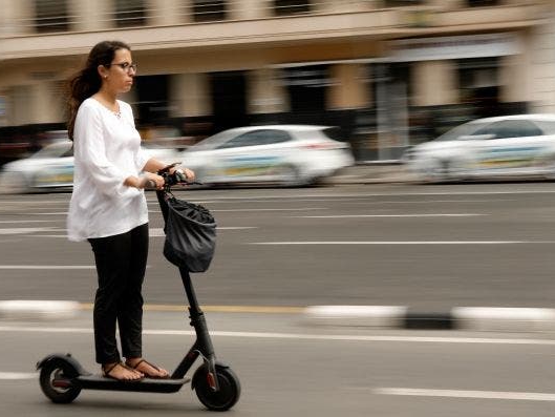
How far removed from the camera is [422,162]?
66.9 feet

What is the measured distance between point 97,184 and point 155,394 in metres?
1.18

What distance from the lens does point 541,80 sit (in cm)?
2658

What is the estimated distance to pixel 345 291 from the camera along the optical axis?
7.92 m

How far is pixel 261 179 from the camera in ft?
68.7

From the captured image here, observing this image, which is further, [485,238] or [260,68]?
[260,68]

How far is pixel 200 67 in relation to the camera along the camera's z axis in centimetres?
2999

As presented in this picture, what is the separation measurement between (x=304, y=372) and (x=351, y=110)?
2200 centimetres

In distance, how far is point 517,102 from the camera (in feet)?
87.8

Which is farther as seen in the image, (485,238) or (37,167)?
(37,167)

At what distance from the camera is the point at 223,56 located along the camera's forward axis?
2982 cm

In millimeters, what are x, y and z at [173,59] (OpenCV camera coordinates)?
(-3186, -4571, 30114)

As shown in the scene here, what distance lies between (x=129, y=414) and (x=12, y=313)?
275 centimetres

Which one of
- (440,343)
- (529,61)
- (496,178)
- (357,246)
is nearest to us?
(440,343)

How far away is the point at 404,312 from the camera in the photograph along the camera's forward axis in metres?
6.36

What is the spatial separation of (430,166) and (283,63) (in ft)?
31.7

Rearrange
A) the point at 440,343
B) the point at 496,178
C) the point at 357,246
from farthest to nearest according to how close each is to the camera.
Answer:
the point at 496,178
the point at 357,246
the point at 440,343

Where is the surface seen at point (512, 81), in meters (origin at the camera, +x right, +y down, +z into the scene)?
(6.51, -3.52, 27.05)

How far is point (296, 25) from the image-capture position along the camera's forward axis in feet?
91.3

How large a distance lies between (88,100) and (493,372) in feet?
8.31

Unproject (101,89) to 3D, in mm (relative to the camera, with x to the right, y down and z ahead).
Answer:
(-818, -550, 4560)

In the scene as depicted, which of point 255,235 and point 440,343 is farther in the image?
point 255,235

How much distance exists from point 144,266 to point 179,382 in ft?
1.89
